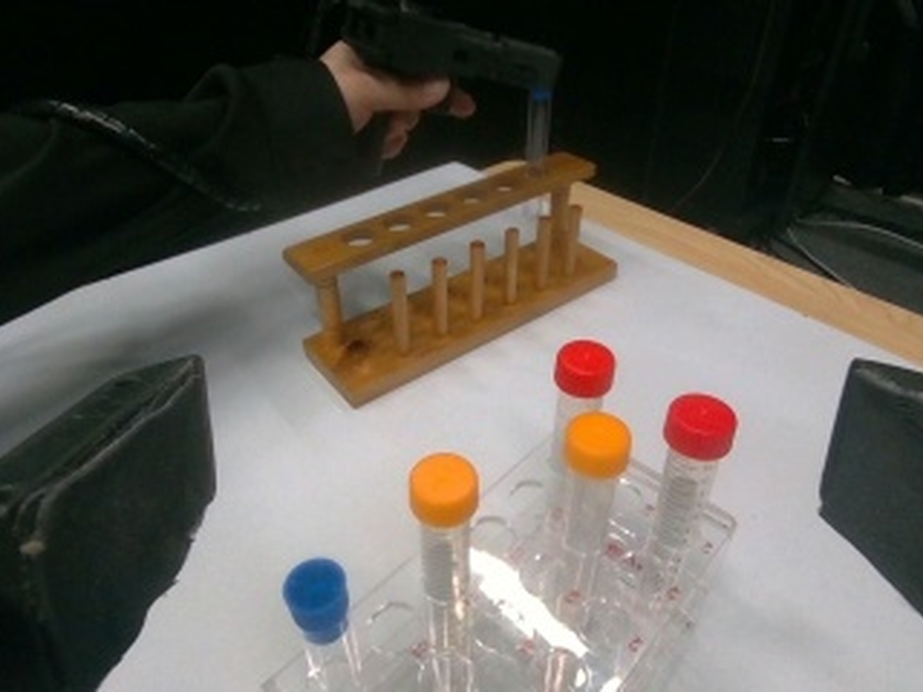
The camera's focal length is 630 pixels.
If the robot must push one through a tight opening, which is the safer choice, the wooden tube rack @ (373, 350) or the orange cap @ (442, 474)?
The orange cap
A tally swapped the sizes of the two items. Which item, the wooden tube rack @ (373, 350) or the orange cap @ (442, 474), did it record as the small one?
The wooden tube rack
